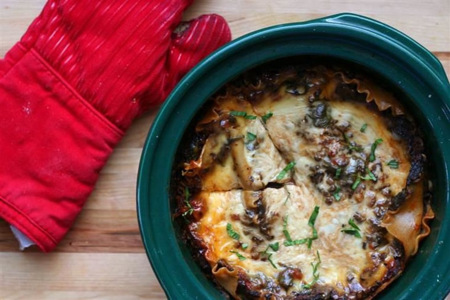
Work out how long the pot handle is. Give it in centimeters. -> Best guess, 10.5 cm.
